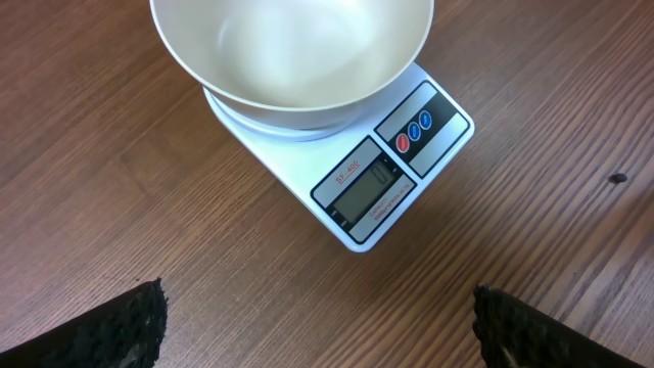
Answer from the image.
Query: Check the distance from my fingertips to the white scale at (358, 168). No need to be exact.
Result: approximately 7 inches
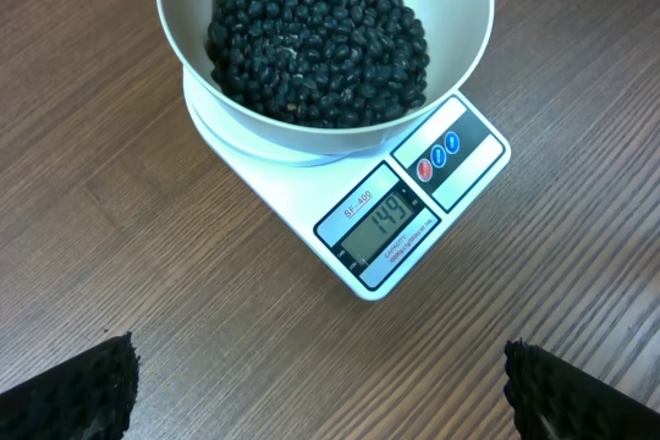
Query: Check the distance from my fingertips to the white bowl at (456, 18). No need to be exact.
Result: approximately 8 inches
